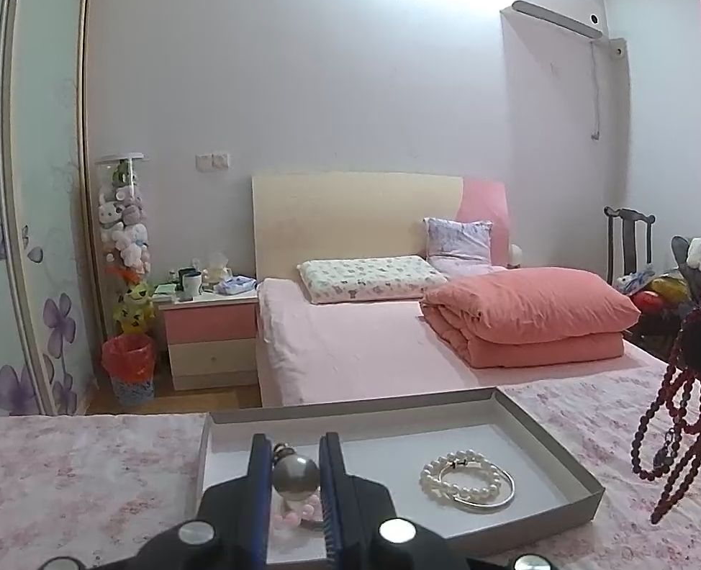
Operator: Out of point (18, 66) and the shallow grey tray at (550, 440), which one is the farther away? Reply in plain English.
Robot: Looks like point (18, 66).
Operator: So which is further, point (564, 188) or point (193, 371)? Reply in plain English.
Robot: Probably point (564, 188).
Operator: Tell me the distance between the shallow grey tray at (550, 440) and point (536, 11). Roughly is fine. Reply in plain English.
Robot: roughly 10 feet
